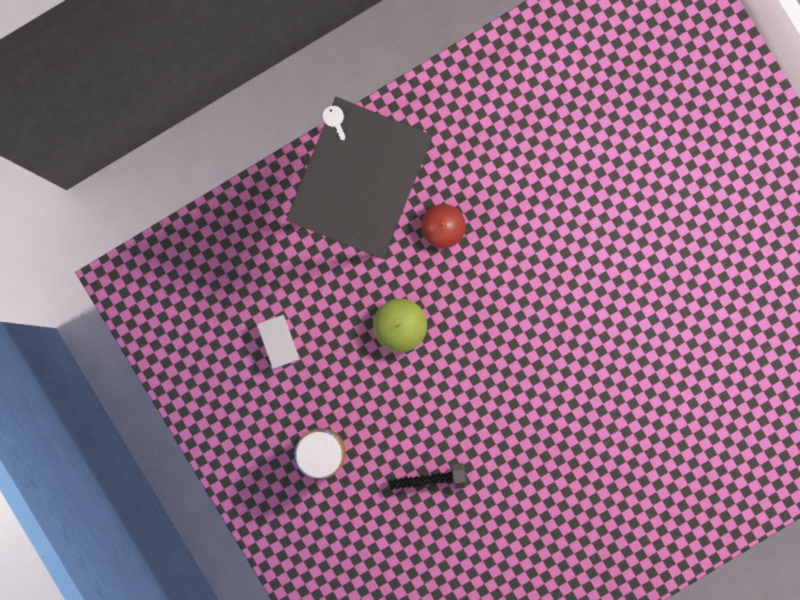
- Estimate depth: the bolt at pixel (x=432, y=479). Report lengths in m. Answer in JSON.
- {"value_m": 3.23}
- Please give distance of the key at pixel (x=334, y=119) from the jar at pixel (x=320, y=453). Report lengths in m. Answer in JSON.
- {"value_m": 0.48}
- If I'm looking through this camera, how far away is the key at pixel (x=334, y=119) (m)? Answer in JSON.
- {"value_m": 3.00}
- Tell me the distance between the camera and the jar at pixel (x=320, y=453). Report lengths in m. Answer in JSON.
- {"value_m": 3.14}
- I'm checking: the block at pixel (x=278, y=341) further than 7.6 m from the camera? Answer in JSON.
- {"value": false}
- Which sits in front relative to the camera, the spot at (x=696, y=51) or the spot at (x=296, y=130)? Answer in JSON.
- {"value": "spot at (x=696, y=51)"}
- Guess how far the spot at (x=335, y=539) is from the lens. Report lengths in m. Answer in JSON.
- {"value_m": 3.25}
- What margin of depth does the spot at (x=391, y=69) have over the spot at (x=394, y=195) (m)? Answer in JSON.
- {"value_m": 0.95}
